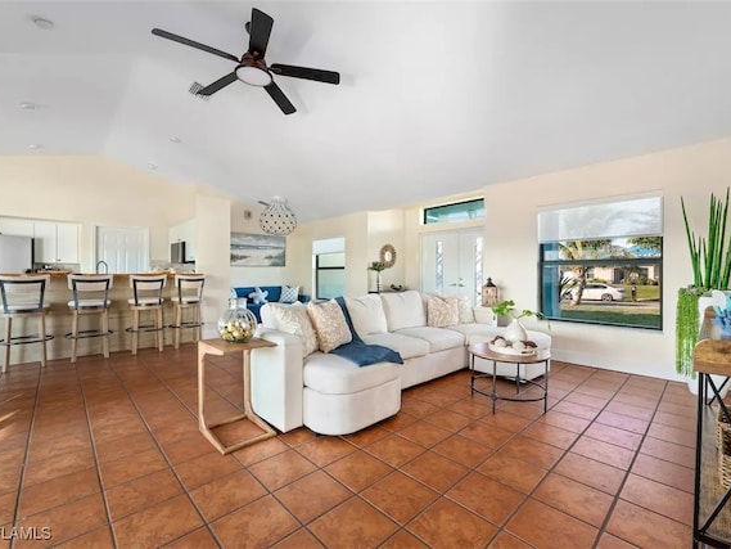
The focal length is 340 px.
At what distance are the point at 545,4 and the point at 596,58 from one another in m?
0.69

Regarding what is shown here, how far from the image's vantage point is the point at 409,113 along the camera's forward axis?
11.9 ft

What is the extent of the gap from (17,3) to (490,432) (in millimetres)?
4646

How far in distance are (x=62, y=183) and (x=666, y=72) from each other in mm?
8686

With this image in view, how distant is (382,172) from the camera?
5099 mm

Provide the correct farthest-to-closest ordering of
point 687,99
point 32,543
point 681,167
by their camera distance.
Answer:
point 681,167 > point 687,99 > point 32,543

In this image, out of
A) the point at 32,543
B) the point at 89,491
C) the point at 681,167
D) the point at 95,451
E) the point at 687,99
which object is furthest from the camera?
the point at 681,167

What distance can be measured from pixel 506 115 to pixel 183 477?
397cm

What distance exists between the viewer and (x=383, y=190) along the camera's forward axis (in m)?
5.73

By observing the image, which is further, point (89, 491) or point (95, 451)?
point (95, 451)

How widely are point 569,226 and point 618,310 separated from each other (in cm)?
119

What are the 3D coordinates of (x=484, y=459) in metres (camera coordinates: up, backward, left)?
(-1.16, -2.11, -0.75)

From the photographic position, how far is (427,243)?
7.12m

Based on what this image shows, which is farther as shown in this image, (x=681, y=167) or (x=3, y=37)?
(x=681, y=167)

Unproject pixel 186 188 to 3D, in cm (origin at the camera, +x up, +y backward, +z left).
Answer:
(186, -739, 384)

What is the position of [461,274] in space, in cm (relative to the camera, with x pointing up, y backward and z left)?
(0, -647, -187)

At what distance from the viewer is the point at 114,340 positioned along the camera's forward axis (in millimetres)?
4987

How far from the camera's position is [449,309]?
4.31 meters

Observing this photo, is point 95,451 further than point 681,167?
No

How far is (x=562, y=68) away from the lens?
2693mm

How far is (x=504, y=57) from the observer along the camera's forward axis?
2680 mm

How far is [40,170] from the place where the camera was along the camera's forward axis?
6.10 m

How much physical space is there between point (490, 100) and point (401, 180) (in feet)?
6.97
